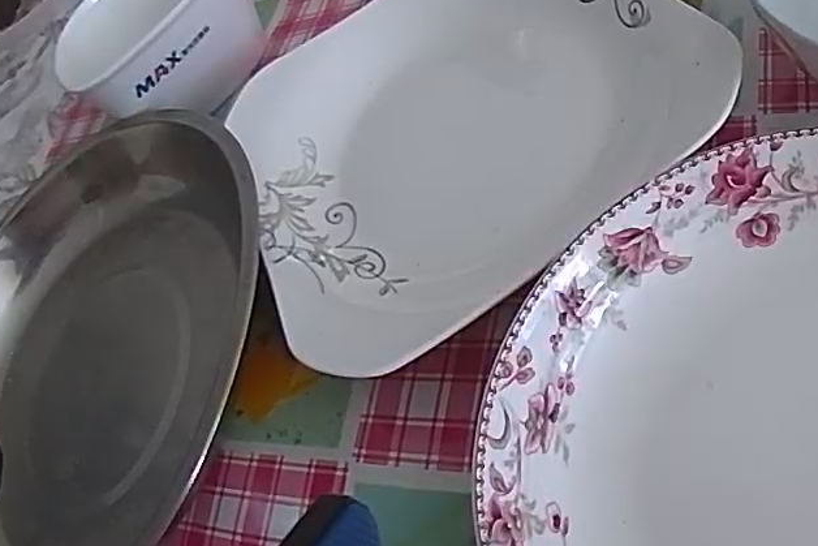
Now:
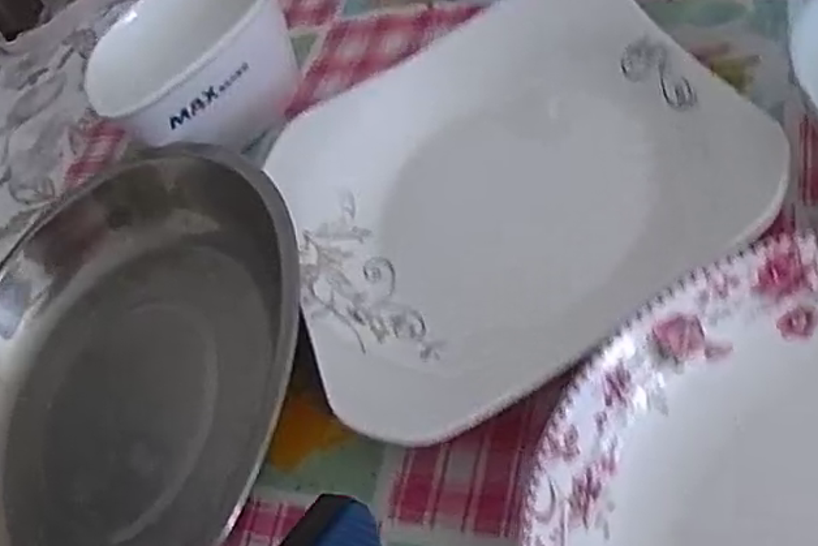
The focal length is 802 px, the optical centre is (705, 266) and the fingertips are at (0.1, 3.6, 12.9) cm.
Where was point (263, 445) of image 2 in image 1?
[225, 391]
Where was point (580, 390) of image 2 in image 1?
[532, 310]
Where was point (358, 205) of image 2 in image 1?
[319, 151]
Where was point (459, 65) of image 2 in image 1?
[413, 5]
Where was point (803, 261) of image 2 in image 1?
[758, 165]
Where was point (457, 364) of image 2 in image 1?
[416, 298]
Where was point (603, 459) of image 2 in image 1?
[561, 380]
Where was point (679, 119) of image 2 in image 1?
[633, 38]
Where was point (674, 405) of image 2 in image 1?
[631, 321]
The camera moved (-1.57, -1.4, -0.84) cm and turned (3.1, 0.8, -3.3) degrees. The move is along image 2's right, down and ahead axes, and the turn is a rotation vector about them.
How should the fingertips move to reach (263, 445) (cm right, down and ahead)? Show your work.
In image 1: (225, 391)
Lens distortion: too large to triangulate
Estimated depth ≈ 21.1 cm
Right of the camera ≈ -13.3 cm
Down from the camera ≈ 5.4 cm
Offset = (right, down, depth) − fingertips = (-13.3, 5.4, 21.1) − (0.1, 3.6, 12.9) = (-13.4, 1.8, 8.2) cm
Between the fingers? no
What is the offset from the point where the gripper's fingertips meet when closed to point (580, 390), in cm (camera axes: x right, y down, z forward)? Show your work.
In image 1: (532, 310)
Lens distortion: small
Corrected for the turn = (532, 310) rotated by (-3.1, -0.8, 3.3) degrees = (516, 343)
Disparity in x = 516 − 580 = -64 px
Pixels from centre = 516 − 705 = -189 px
Depth = (focal length × move right − pixels from centre × move ahead) ÷ disparity = (802 × (-1.57) − (-189) × (-0.84)) ÷ (-64) = (-1259.14 − 158.76) ÷ (-64) = -1417.9 ÷ (-64) = 22.2 cm
Right of the camera = (x − centre x) × depth ÷ focal length = (580 − 705) × 22.2 ÷ 802 = -3.5 cm
Down from the camera = (y − centre y) × depth ÷ focal length = (390 − 266) × 22.2 ÷ 802 = 3.4 cm
Offset = (right, down, depth) − fingertips = (-3.5, 3.4, 22.2) − (0.1, 3.6, 12.9) = (-3.6, -0.2, 9.3) cm
Between the fingers? no
